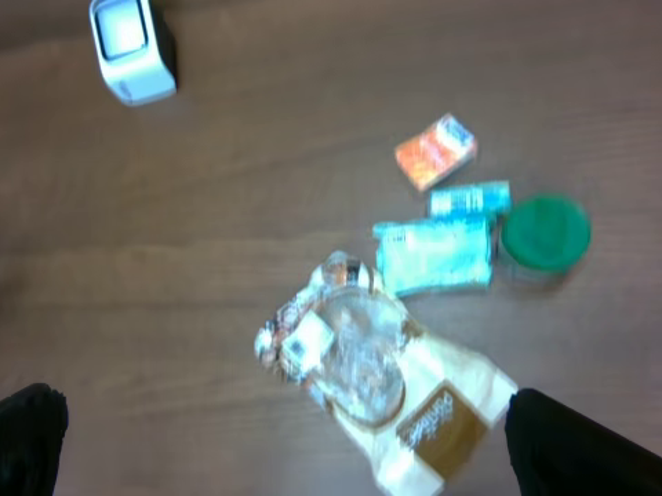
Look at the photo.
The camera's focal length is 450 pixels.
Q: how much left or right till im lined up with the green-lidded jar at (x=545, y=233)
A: It's 21 centimeters right.
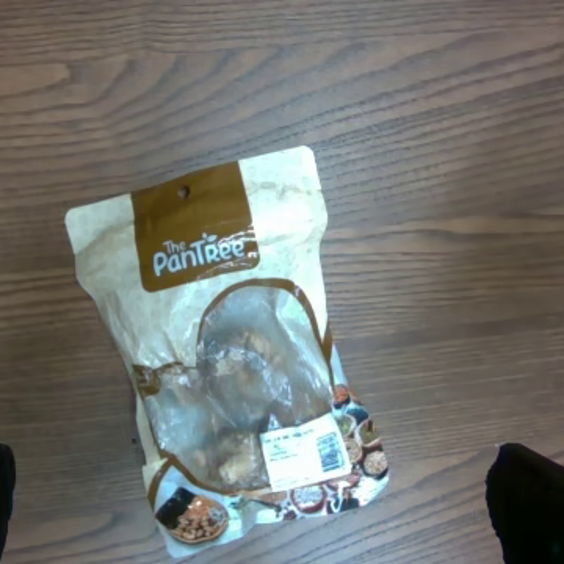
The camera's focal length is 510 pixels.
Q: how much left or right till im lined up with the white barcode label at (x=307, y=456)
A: It's 4 centimeters right.
